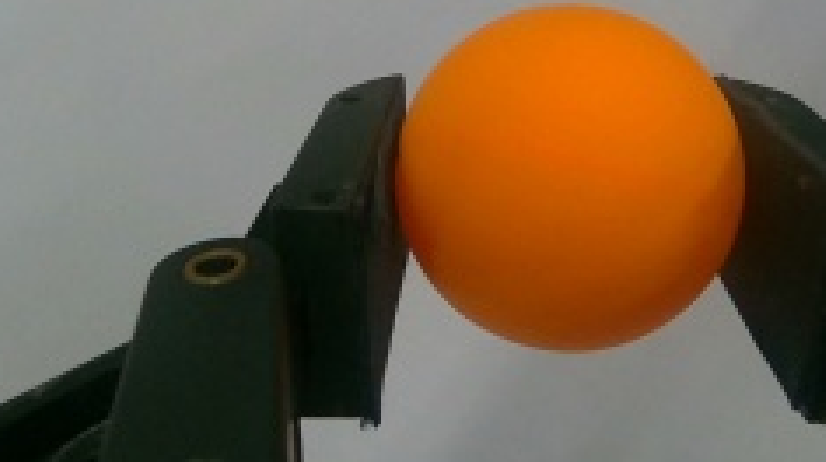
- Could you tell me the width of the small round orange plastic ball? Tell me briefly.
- The real-world width of the small round orange plastic ball is close to 0.041 m.
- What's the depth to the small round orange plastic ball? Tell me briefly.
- In camera coordinates, the small round orange plastic ball has a depth of 0.082 m.
